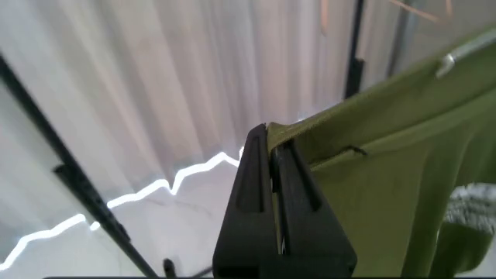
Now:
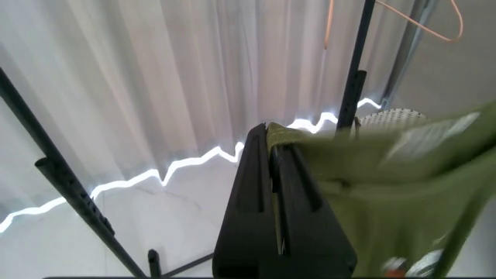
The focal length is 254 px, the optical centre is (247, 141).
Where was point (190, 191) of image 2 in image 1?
[199, 198]
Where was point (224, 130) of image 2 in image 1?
[228, 135]
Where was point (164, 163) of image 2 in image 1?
[171, 171]
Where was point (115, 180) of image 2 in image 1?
[124, 194]
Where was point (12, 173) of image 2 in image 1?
[24, 193]
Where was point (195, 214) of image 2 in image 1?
[207, 220]
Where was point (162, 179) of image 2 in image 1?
[170, 188]
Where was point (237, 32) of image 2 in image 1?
[234, 38]
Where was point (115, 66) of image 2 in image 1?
[119, 80]
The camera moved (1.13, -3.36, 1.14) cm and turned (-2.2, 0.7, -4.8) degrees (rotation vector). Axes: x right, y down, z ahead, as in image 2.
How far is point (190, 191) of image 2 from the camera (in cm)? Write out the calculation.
Match in image 1: (199, 198)
Lens distortion: small
Corrected for the turn = (199, 198) rotated by (2.2, -0.7, 4.8) degrees = (192, 184)
Shift in y = 184 - 191 = -7 px, too small to triangulate
Depth ~ 131.8 cm
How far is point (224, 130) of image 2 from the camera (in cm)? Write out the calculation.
Match in image 1: (228, 135)
Lens distortion: small
Corrected for the turn = (228, 135) rotated by (2.2, -0.7, 4.8) degrees = (226, 124)
Shift in y = 124 - 130 = -6 px, too small to triangulate
Depth ~ 141.5 cm
